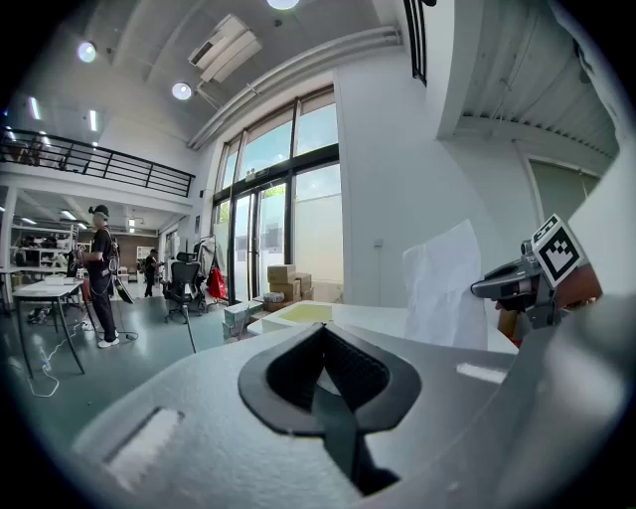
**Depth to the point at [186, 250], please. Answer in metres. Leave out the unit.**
3.50

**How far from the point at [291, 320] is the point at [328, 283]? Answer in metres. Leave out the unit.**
1.28

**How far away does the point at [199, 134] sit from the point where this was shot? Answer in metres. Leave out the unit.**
3.07

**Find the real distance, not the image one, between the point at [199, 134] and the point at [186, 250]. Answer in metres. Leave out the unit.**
3.49

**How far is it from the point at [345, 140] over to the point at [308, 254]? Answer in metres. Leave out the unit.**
1.63

